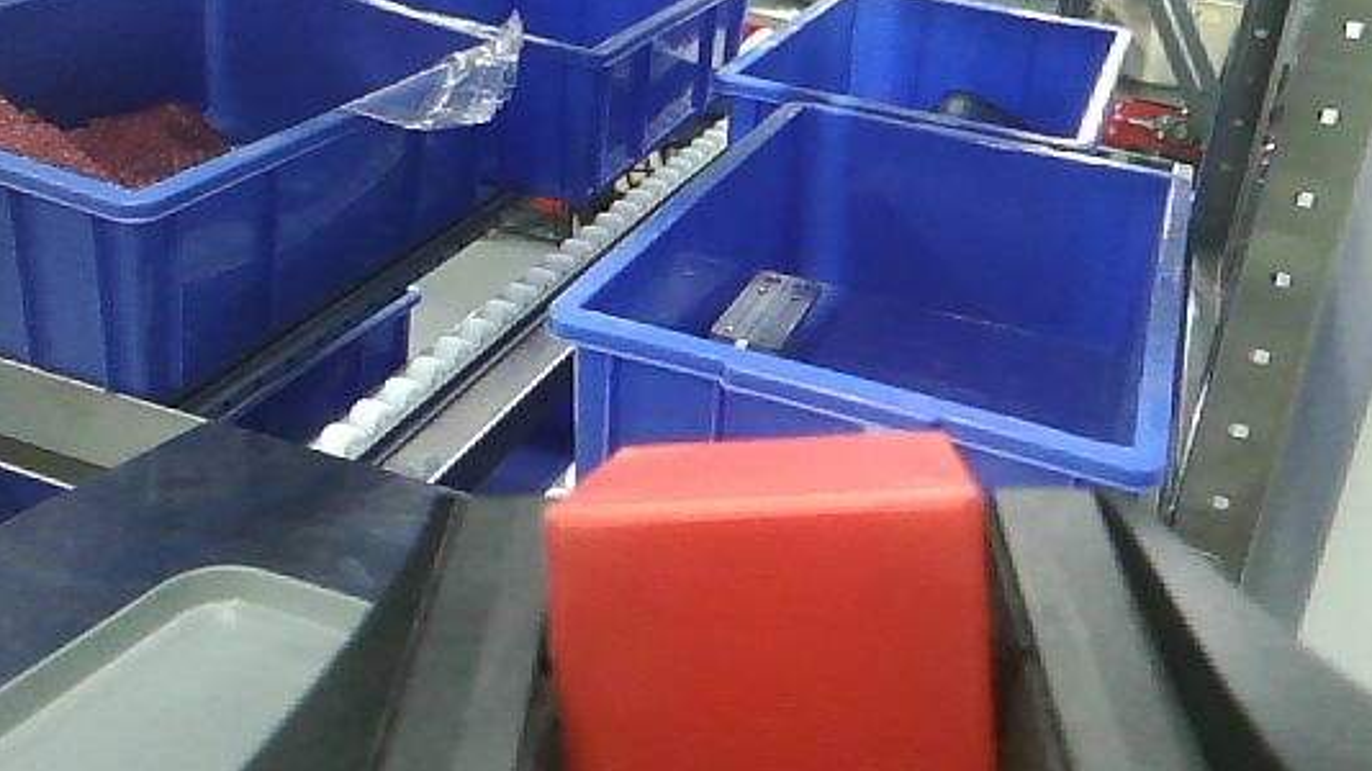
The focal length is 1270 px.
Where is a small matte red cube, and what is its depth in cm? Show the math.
Pixel: (772, 618)
Edges: (554, 675), (996, 662)
Size in pixels = sqrt((996 - 554)^2 + (675 - 662)^2) = 442 px
True size ≈ 3.0 cm
Depth = focal length * true size / size in pixels = 1270 * 3.0 / 442 = 8.6 cm
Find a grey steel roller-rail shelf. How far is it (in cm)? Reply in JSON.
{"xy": [1270, 178], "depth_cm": 74.2}
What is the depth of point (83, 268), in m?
0.837
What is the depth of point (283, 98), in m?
1.261
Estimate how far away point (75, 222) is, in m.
0.822
